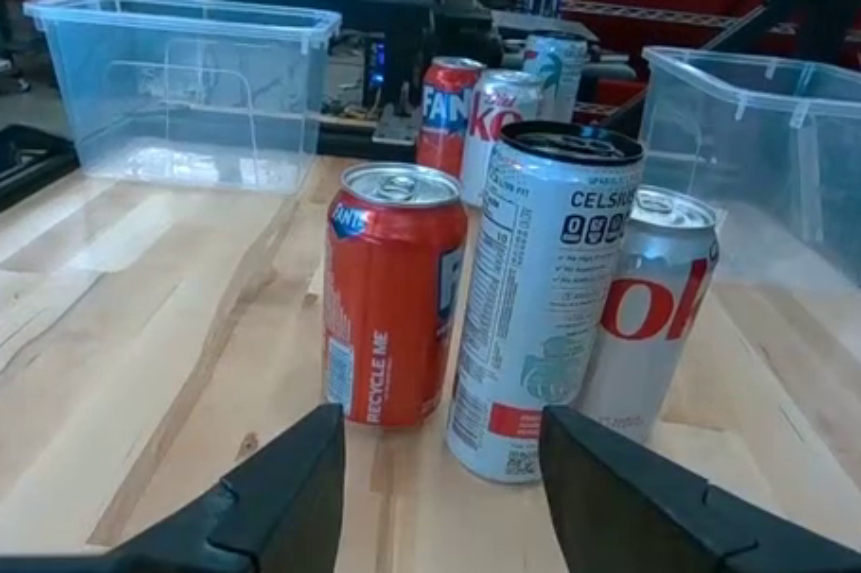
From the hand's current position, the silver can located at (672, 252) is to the right.
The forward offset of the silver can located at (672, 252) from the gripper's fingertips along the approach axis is 6.2 inches.
